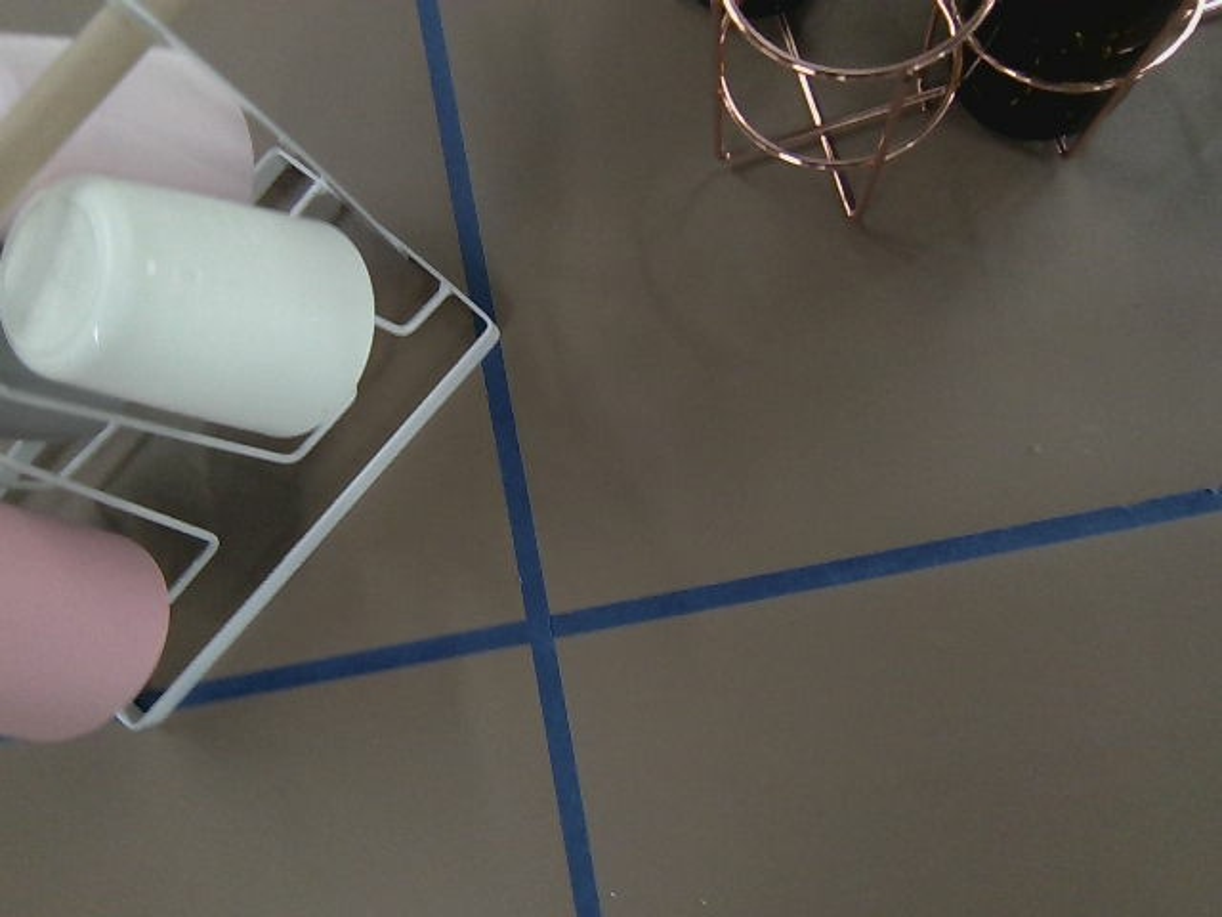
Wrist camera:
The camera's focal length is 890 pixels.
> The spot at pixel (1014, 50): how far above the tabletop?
About 0.052 m
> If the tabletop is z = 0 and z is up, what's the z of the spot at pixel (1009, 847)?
About 0.000 m
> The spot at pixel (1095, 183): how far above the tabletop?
About 0.000 m
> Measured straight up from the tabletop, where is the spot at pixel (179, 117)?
About 0.113 m
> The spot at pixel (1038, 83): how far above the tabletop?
About 0.048 m
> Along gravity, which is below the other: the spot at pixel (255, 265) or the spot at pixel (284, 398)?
The spot at pixel (284, 398)
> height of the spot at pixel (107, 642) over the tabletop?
About 0.086 m
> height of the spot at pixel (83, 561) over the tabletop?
About 0.092 m
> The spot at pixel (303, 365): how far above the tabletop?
About 0.109 m
